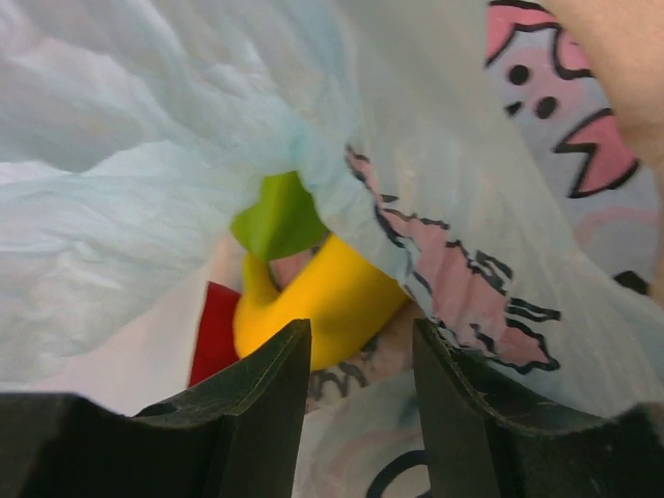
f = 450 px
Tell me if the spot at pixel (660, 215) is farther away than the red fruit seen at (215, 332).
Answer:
No
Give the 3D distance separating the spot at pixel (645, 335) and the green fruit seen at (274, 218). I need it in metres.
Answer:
Approx. 0.130 m
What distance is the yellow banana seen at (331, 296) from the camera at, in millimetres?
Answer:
Approx. 158 mm
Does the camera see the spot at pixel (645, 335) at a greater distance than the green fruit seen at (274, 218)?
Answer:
No
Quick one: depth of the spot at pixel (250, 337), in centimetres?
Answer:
Approx. 19.1 cm
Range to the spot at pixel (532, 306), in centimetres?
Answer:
Approx. 11.4 cm
